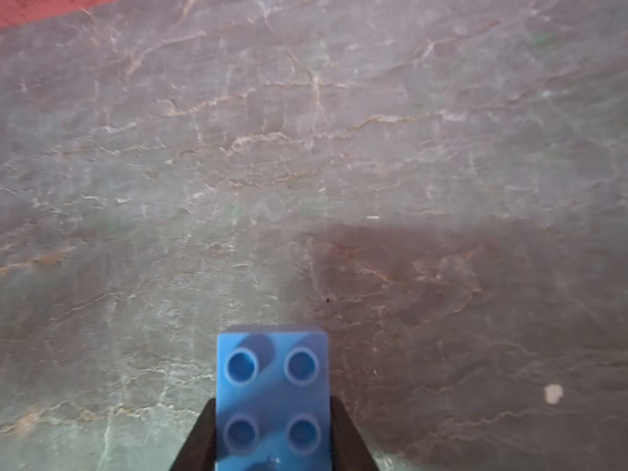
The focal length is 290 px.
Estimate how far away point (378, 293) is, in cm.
14.1
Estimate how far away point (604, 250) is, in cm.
12.1
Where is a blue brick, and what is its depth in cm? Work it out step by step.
Position in the image: (272, 362)
Edges: (216, 420), (329, 420)
Apparent size = 329 - 216 = 113 px
Real size ≈ 3.0 cm
Depth = focal length * real size / apparent size = 290 * 3.0 / 113 = 7.7 cm
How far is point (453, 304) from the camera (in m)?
0.131
